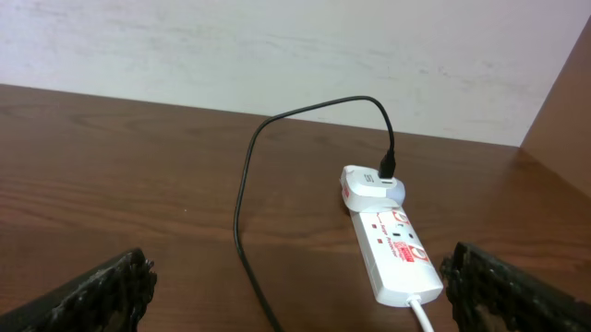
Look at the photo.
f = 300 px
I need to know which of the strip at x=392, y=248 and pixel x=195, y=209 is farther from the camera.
pixel x=195, y=209

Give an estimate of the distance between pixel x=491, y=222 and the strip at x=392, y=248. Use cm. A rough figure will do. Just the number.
20

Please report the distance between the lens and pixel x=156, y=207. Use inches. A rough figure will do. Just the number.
14

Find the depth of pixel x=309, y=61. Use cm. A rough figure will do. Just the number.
57

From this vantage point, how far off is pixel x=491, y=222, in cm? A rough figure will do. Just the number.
41

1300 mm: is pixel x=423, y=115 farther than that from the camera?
nope

